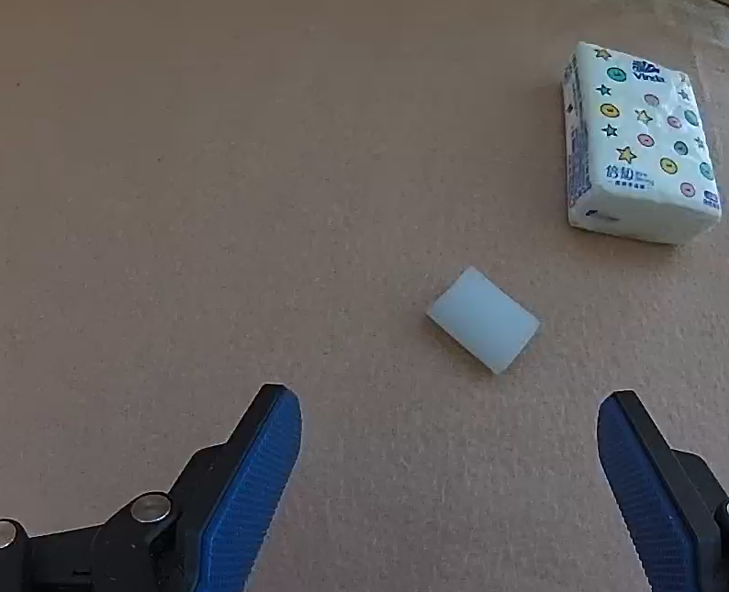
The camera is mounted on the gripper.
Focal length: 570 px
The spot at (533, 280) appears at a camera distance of 18.3 cm.
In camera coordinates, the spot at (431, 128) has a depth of 20.3 cm.
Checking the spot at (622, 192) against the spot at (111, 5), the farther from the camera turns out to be the spot at (111, 5).
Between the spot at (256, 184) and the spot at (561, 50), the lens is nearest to the spot at (256, 184).
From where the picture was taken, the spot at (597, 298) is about 18.3 cm away.
